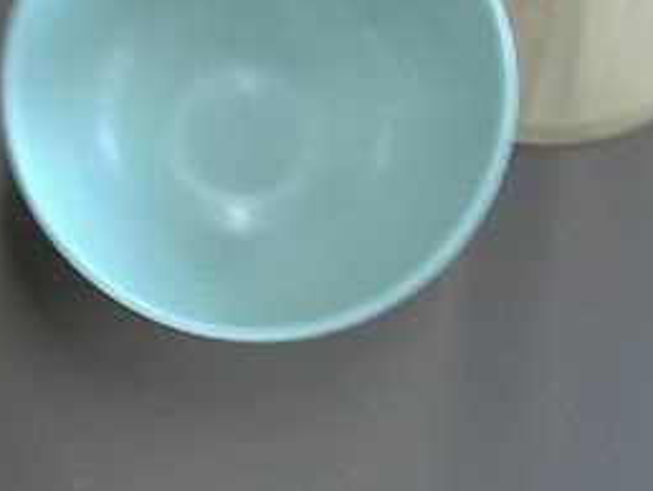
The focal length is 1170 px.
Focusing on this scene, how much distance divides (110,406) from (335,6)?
5.40 inches

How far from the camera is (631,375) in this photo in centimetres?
37.4

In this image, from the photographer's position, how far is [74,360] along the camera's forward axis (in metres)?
0.35

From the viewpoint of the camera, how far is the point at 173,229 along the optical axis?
34.5cm

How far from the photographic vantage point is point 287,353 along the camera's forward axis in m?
0.36

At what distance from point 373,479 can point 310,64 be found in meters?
0.13

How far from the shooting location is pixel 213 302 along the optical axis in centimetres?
32.0

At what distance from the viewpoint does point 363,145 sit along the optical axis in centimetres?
35.0

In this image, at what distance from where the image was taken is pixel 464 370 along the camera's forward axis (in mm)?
367

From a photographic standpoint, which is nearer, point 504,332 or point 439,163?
point 439,163

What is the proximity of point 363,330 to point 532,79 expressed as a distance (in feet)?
0.30

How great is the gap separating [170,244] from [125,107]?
0.04 m

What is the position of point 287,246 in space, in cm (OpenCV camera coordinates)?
(-1.2, 0.0, 34.6)

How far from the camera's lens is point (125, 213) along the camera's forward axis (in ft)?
1.10

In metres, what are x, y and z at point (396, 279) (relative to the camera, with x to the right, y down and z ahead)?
(0.018, 0.009, 0.310)

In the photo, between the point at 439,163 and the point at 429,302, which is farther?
the point at 429,302

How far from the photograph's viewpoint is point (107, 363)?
351 mm

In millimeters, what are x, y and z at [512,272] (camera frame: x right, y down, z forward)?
(57, 8, 371)

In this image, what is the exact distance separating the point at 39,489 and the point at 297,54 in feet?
0.50

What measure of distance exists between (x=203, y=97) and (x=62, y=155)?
0.173ft

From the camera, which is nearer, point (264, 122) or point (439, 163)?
point (439, 163)
